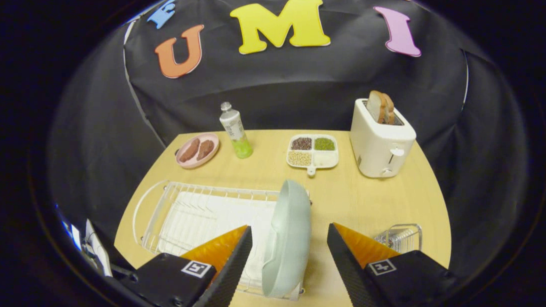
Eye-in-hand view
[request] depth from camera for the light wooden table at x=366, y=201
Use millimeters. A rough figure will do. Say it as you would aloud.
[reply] Three hundred thirty-two millimetres
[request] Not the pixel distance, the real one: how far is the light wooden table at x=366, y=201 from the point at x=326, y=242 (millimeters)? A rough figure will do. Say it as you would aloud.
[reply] One hundred fifty-four millimetres
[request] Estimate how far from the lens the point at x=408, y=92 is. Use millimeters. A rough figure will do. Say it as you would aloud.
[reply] Four hundred thirty-five millimetres
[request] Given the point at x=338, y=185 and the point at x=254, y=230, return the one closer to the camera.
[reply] The point at x=254, y=230
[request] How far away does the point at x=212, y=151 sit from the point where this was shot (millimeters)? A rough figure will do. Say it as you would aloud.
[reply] Five hundred sixty-four millimetres
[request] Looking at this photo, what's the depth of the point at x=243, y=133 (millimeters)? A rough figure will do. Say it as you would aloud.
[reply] Four hundred eighty-eight millimetres
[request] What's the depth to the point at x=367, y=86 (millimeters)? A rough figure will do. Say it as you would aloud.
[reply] Four hundred eighty-eight millimetres
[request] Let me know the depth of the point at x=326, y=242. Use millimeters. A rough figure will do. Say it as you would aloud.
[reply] Two hundred seventy-five millimetres
